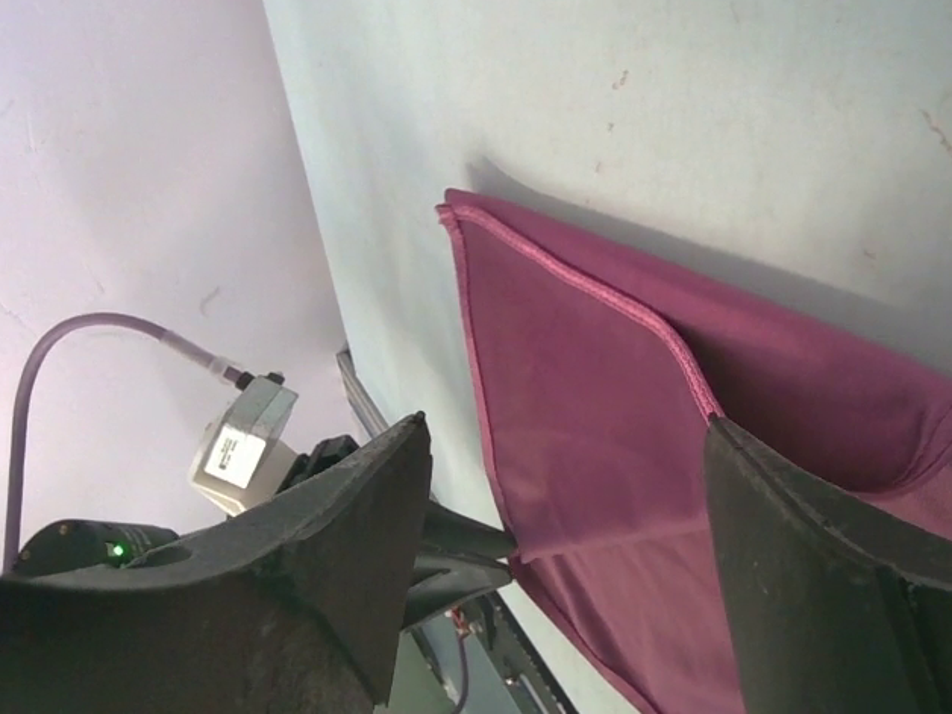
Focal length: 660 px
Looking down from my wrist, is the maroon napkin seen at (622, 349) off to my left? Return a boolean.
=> False
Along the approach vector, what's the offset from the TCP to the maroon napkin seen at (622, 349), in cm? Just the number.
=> 6
